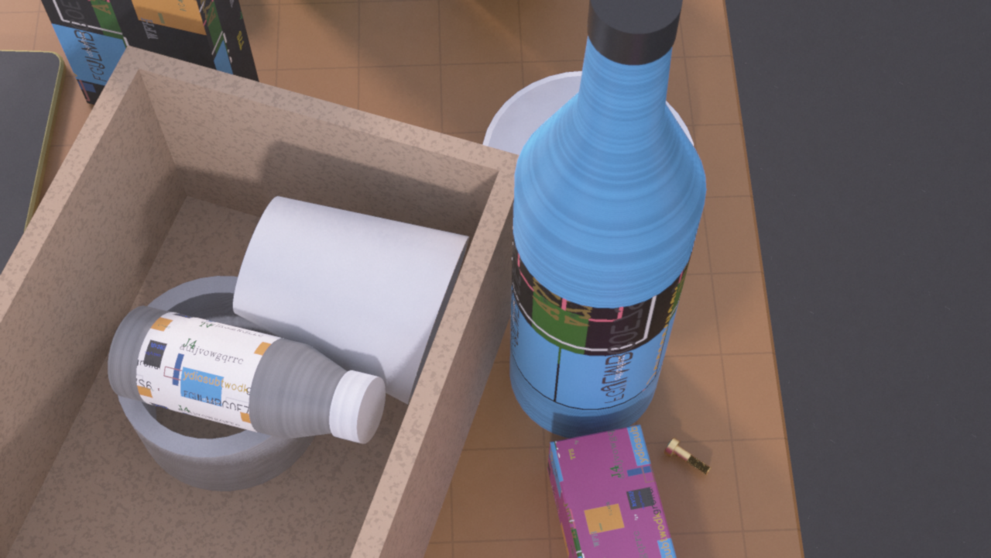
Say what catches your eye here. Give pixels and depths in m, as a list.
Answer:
- cup (351, 287): 0.619 m
- bottle (241, 377): 0.612 m

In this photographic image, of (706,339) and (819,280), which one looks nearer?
(706,339)

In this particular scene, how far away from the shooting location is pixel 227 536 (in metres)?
0.678

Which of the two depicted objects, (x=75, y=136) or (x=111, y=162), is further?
(x=75, y=136)

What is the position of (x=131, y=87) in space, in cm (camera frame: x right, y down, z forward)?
(-17.1, -9.0, 66.0)

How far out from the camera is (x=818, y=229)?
1.799 meters

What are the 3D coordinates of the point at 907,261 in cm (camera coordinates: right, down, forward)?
(52.1, -2.2, 177.8)

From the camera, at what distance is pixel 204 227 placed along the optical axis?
75.7 centimetres

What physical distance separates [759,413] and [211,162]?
1.008 ft

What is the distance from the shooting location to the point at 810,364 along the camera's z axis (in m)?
1.712

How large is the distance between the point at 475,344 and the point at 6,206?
0.286m

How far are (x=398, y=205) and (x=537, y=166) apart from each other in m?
0.172

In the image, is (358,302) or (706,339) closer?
(358,302)

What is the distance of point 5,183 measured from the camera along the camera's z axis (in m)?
0.763

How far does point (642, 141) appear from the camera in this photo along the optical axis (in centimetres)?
50.5

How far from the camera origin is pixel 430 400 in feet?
1.919

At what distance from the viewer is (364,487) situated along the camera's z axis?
27.15 inches

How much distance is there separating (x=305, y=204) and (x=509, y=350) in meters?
0.143
